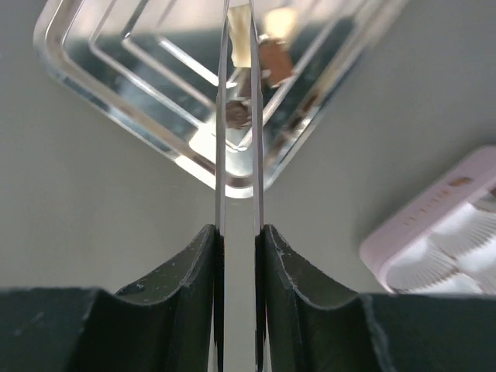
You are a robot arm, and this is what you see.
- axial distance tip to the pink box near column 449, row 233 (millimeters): 83
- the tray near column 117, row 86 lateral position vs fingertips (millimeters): 122 to the left
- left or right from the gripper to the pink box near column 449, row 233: right
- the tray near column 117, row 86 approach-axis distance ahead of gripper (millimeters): 183
